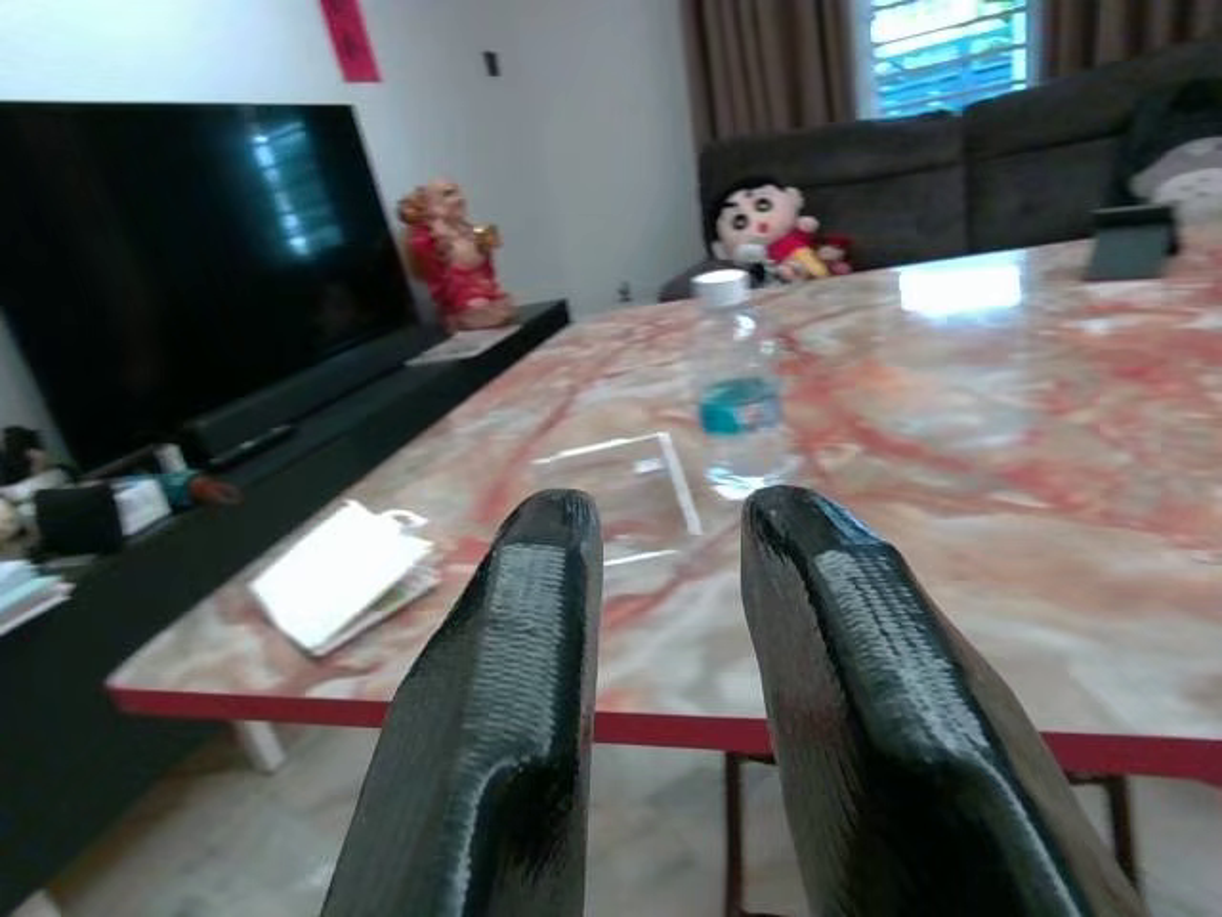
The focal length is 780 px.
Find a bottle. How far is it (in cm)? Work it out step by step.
Position in the image: (749, 459)
Edge pixels: (697, 390), (776, 376)
Apparent span = √((776 - 697)² + (390 - 376)²) = 80 px
True span ≈ 4.7 cm
Depth = focal length · true span / apparent span = 780 · 4.7 / 80 = 45.8 cm
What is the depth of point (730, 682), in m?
0.320
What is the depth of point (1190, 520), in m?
0.363
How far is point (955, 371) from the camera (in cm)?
61.1
